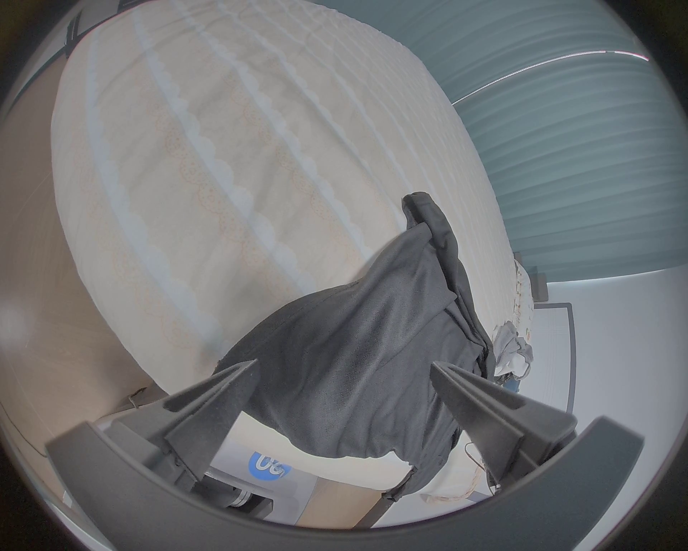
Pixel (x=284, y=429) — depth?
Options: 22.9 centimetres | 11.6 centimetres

11.6 centimetres

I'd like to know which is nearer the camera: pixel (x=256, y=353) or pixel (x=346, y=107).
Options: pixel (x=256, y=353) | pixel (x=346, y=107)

pixel (x=256, y=353)

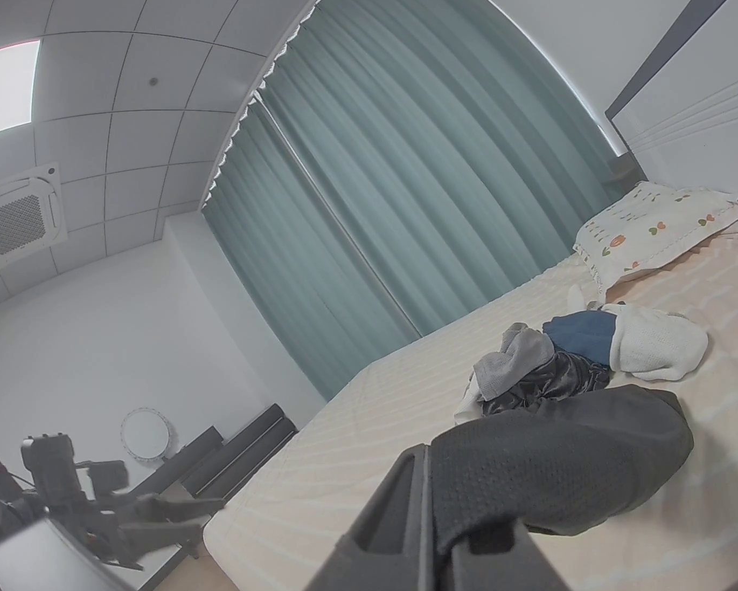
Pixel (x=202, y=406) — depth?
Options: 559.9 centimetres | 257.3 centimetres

257.3 centimetres

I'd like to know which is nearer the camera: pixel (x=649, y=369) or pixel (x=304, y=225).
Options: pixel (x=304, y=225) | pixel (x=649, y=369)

pixel (x=649, y=369)

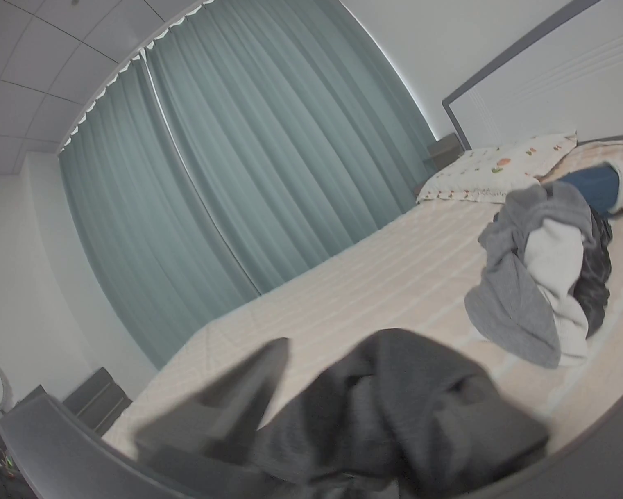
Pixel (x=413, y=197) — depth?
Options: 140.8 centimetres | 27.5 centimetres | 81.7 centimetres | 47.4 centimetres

140.8 centimetres

